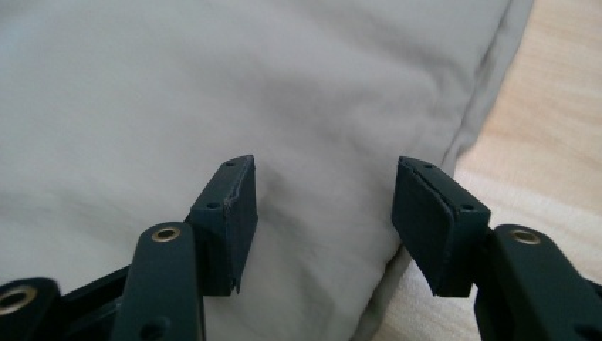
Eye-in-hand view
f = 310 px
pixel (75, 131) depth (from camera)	0.122 m.
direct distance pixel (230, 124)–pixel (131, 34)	0.078 m.
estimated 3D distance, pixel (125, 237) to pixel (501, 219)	0.132 m.
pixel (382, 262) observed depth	0.093 m.
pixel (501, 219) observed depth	0.113 m.
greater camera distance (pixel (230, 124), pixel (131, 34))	Pixel (131, 34).
